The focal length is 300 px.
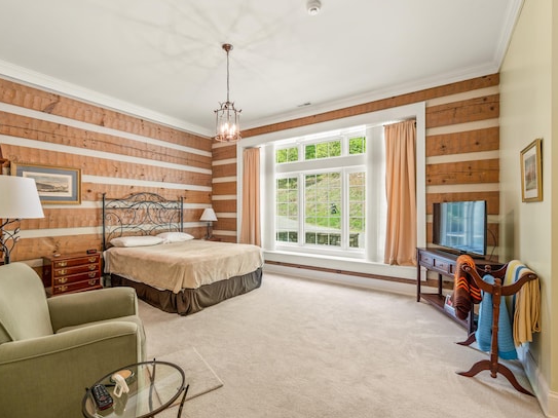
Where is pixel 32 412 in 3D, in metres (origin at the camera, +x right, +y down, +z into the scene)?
(-1.24, 1.02, 1.43)

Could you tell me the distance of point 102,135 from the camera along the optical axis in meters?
4.54

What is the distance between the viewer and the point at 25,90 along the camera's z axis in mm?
3713

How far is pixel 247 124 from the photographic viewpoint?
19.8 ft

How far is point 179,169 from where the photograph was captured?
19.1 feet

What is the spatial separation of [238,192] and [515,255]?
4482 mm

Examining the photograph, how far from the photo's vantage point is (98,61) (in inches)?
138

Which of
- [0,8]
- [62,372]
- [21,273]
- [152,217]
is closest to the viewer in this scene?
[62,372]

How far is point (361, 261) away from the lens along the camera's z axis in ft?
15.6

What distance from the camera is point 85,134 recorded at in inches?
171

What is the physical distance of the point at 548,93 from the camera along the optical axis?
6.87 feet

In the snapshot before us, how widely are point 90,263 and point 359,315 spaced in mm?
3569

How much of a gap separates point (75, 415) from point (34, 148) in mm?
3691

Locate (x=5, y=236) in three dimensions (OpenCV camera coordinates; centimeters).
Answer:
(-328, 33, 342)

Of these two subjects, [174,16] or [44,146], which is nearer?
[174,16]

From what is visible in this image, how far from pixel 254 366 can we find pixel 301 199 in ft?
11.7

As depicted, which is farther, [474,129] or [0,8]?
[474,129]

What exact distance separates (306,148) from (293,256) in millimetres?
2031

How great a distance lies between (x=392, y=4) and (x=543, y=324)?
2.82 metres

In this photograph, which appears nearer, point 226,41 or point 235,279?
point 226,41

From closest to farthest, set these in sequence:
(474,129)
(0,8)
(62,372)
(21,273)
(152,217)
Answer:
1. (62,372)
2. (21,273)
3. (0,8)
4. (474,129)
5. (152,217)

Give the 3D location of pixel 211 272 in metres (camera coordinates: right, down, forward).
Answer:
(-0.86, 0.81, 3.70)

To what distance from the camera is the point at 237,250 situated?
4.32m
